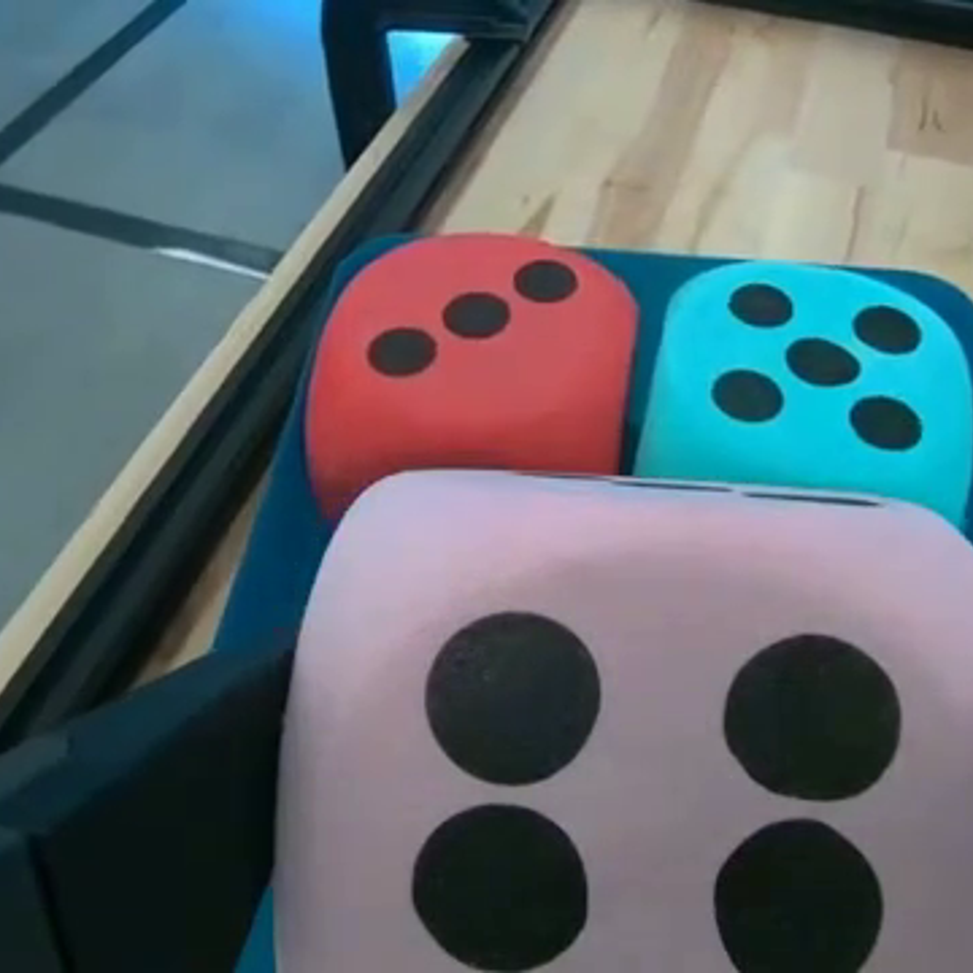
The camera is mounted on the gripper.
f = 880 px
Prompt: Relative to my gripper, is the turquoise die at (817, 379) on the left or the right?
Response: Right.

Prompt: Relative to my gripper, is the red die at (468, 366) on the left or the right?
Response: Left.

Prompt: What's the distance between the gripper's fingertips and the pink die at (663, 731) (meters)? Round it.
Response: 0.03 meters.

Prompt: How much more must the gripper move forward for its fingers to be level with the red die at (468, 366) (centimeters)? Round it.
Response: 11 centimeters.

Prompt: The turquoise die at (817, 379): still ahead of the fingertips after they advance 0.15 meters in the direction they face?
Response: No.

